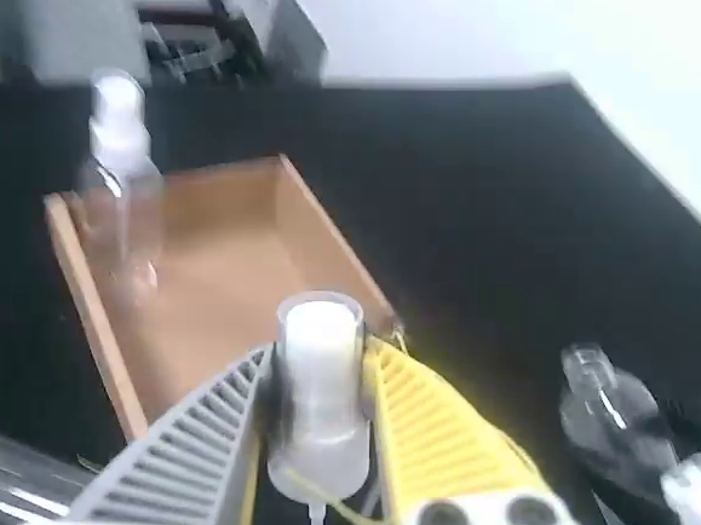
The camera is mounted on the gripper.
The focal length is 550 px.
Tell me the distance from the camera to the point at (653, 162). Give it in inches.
26.4 in
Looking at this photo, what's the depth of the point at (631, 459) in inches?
9.9 in
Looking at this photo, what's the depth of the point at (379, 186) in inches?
19.6 in
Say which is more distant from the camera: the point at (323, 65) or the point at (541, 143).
The point at (323, 65)
